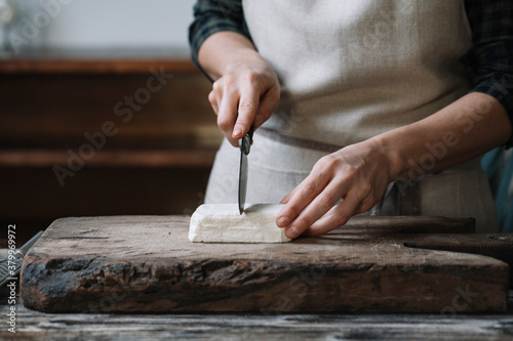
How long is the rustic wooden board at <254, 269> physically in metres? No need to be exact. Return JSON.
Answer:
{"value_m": 0.49}
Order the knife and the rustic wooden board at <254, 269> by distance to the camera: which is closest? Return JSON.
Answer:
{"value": "rustic wooden board"}
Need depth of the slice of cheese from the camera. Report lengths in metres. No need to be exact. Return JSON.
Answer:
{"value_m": 0.94}
